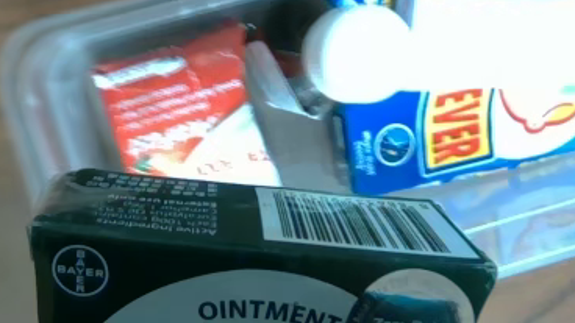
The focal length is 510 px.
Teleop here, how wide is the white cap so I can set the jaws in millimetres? Approximately 34 mm
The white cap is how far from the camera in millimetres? Approximately 151 mm
